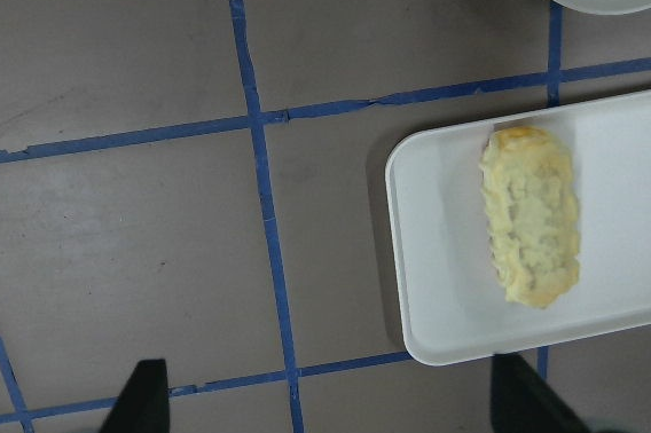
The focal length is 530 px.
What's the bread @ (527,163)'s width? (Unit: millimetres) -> ~68 mm
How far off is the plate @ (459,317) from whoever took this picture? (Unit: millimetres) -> ~480 mm
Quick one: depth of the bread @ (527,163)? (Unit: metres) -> ~0.396 m
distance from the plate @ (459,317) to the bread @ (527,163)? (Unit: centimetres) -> ~16.4 cm
